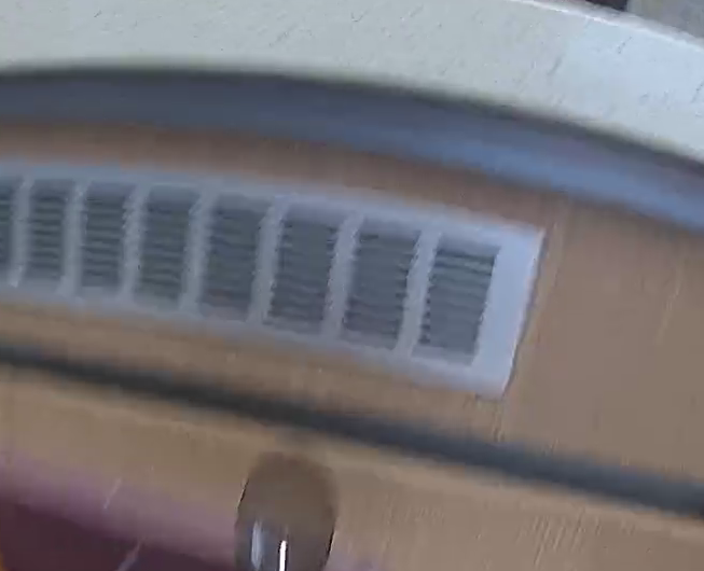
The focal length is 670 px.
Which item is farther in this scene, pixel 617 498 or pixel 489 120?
pixel 617 498

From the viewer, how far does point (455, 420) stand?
33.1cm

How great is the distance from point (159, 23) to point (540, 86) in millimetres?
178

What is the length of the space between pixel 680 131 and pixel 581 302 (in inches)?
3.83

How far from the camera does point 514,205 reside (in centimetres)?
30.9

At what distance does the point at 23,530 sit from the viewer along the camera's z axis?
23.6 cm

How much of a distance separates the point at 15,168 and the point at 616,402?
0.353m

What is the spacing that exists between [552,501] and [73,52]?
345mm

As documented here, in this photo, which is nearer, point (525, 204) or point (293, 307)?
point (525, 204)

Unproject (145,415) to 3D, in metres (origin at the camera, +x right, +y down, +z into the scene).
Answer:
(-0.120, 0.071, 0.365)

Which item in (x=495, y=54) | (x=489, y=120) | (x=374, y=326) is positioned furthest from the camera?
(x=374, y=326)

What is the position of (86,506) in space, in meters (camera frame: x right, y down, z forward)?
(-0.104, 0.081, 0.232)

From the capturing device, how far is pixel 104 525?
22.9cm

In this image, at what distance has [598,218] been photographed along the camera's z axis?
11.94 inches

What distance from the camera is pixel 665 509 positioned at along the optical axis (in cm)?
32.9

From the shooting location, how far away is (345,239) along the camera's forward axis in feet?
1.067

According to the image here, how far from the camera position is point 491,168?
1.012 ft

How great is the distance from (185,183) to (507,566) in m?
0.270

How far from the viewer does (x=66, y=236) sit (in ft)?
1.145

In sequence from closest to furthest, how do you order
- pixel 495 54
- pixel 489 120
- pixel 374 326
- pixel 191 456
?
pixel 495 54
pixel 489 120
pixel 374 326
pixel 191 456

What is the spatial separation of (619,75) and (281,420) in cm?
24.6

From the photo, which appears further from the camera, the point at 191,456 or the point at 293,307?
the point at 191,456

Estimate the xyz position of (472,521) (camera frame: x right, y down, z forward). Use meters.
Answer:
(0.066, 0.127, 0.339)
